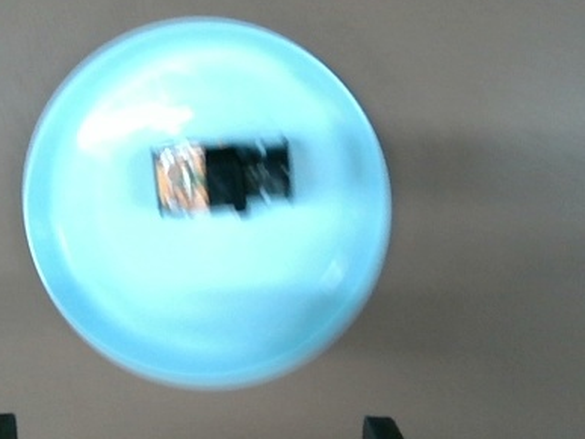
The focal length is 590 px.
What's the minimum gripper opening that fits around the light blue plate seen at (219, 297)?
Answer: about 18.7 centimeters
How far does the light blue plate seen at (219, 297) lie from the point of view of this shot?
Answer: about 31.8 centimeters
